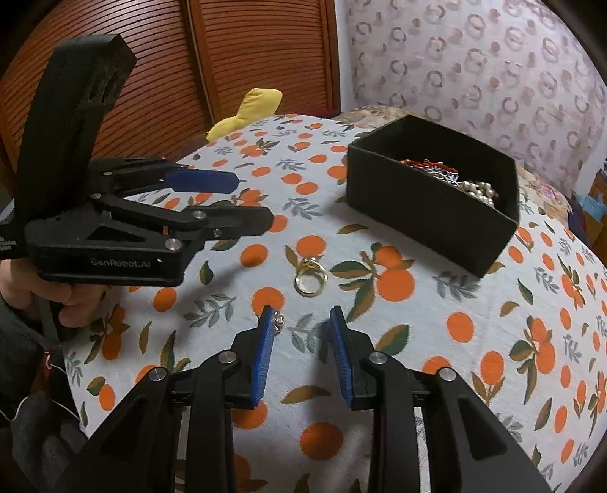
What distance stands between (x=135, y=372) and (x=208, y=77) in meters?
0.851

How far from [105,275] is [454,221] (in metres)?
0.190

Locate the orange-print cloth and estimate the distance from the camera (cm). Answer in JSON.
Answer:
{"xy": [436, 322], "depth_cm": 12.2}

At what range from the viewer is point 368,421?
0.305ft

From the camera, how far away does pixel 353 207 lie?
0.625 feet

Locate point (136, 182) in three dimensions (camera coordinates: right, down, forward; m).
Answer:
(-0.113, -0.050, 0.125)

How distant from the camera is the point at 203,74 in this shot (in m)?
0.556

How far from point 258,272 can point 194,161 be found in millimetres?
238

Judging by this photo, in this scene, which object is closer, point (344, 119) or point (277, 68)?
point (277, 68)

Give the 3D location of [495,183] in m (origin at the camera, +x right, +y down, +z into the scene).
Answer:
(0.198, -0.074, 0.170)

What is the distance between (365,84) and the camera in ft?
5.496

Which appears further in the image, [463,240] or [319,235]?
[319,235]

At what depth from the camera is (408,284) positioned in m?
0.141

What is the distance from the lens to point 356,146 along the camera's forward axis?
15.7cm

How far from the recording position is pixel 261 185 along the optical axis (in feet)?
0.752

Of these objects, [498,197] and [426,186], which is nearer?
[426,186]

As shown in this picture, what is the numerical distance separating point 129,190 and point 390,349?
7.59 inches

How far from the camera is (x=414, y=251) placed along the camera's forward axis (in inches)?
6.22
